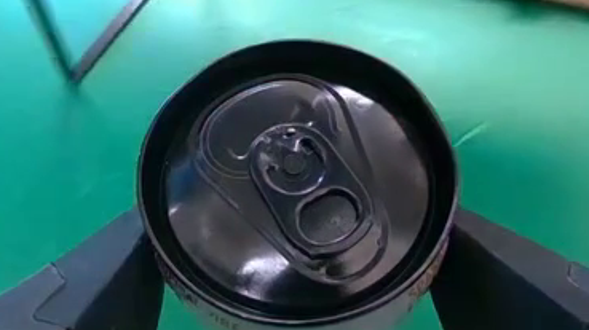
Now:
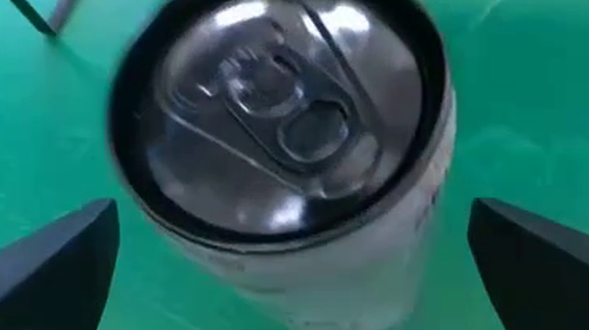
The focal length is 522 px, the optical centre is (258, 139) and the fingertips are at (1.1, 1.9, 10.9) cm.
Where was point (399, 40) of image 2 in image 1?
[415, 152]
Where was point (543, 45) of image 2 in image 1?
[502, 180]
